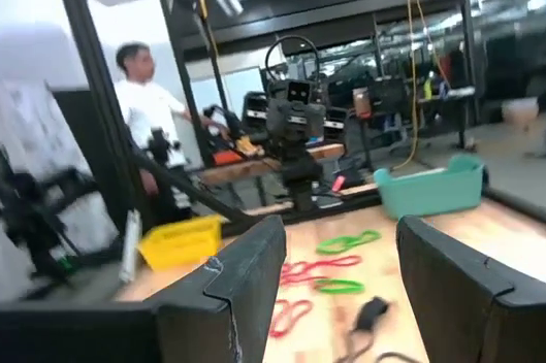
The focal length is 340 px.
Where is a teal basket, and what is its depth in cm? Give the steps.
Position in the image: (420, 194)
Edge pixels: (381, 197), (482, 178)
Apparent size = √((482 − 381)² + (197 − 178)²) = 103 px
Actual size ≈ 18.6 cm
Depth = focal length × actual size ÷ apparent size = 340 × 18.6 ÷ 103 = 61.4 cm
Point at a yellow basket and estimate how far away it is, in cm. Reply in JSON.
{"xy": [179, 243], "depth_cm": 65.6}
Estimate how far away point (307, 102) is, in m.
0.625
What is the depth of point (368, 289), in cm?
45.5
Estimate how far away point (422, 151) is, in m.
4.395
